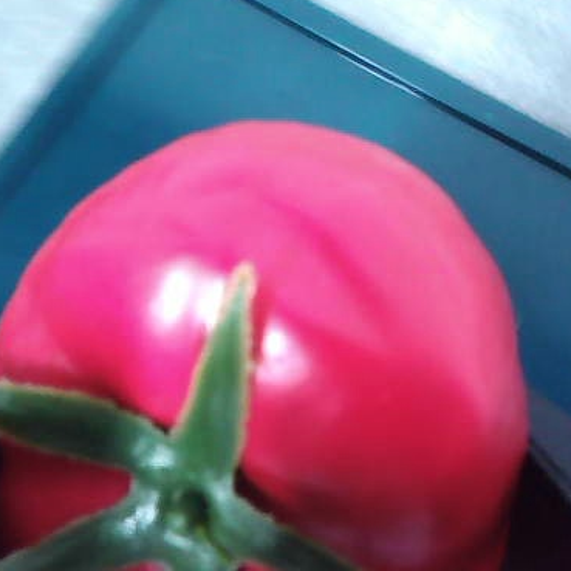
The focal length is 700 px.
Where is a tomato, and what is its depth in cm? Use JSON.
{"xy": [387, 430], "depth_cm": 6.7}
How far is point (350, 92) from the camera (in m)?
0.243
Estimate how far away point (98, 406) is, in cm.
7.1
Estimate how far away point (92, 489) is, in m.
0.073
